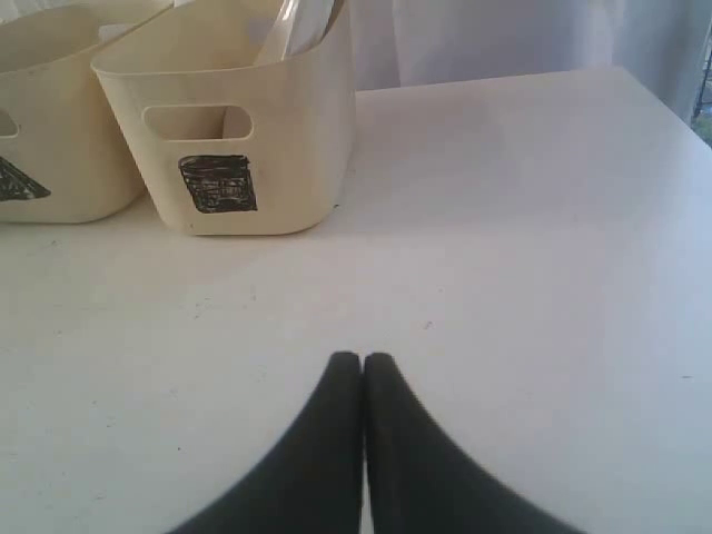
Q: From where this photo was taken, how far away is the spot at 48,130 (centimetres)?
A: 44.7 cm from the camera.
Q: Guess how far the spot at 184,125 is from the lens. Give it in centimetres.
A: Looks like 46.1 cm.
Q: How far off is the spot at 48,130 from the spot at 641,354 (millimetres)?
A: About 456 mm.
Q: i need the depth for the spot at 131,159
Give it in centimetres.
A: 51.4 cm from the camera.
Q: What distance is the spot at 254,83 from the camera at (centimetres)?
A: It's roughly 36.4 cm from the lens.
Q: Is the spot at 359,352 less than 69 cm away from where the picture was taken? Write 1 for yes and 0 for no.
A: 1
